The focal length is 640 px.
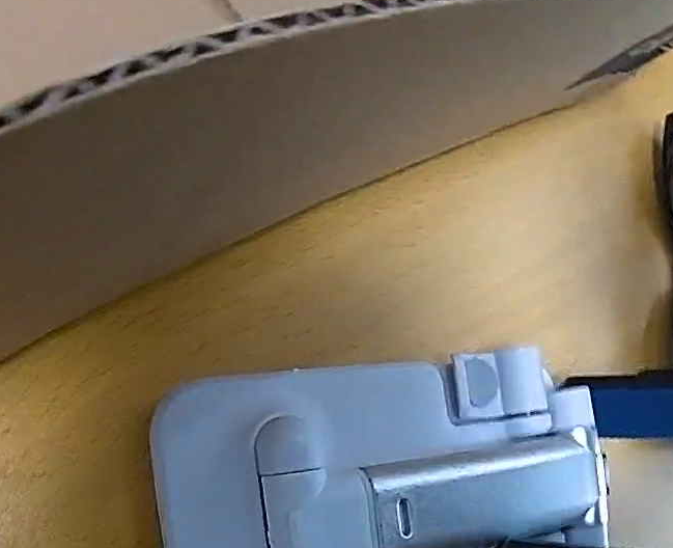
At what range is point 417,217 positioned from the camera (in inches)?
6.68

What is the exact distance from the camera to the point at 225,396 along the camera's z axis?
0.114 metres

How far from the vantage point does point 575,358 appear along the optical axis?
17.9 cm

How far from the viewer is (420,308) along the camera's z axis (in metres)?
0.160

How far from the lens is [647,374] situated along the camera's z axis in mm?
149

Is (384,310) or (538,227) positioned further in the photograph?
(538,227)

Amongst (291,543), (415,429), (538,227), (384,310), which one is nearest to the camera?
(291,543)

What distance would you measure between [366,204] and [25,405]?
9.6cm

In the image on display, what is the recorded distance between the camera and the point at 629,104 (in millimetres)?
247

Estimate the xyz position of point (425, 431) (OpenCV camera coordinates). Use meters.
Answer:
(0.019, 0.031, 0.126)

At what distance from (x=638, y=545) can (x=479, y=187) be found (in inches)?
4.69

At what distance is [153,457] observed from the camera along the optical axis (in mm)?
108

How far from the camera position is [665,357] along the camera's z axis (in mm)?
200

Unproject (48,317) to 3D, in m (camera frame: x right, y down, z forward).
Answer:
(-0.052, 0.006, 0.107)

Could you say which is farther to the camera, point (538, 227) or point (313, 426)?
point (538, 227)

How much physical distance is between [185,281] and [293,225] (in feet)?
0.102

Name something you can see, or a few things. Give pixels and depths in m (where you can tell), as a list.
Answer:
- grey folded phone stand [364,509]: 0.111 m
- open cardboard box [11,156]

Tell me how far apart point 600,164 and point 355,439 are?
0.511ft
